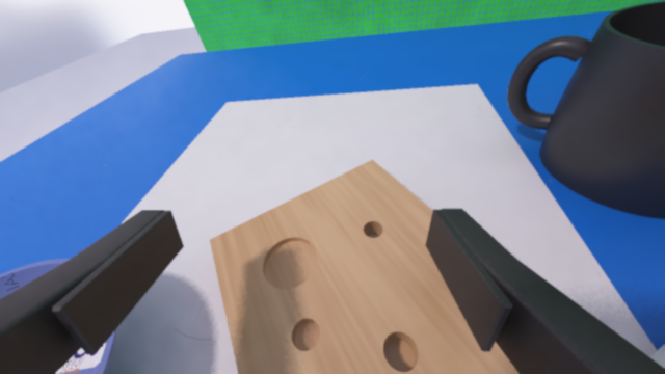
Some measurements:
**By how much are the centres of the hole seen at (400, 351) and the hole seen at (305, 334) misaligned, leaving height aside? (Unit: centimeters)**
about 3.5 cm

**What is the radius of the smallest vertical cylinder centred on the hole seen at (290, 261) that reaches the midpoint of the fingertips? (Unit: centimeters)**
about 1.5 cm

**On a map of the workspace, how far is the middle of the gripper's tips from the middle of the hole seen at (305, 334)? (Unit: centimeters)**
about 2.7 cm

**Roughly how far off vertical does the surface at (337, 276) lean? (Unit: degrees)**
about 90°

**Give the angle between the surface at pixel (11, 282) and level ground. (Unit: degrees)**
about 56°

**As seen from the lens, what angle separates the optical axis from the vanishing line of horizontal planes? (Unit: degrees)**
about 45°

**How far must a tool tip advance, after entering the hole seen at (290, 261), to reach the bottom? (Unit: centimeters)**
about 0.3 cm

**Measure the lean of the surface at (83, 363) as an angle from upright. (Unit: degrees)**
about 90°

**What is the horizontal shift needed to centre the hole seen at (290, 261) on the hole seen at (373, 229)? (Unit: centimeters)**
about 4.3 cm

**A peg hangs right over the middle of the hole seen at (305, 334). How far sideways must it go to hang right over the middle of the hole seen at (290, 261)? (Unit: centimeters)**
about 3.2 cm

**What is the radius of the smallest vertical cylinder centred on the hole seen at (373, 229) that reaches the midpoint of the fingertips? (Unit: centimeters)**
about 3.3 cm

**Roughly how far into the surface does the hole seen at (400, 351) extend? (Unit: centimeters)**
about 1.0 cm

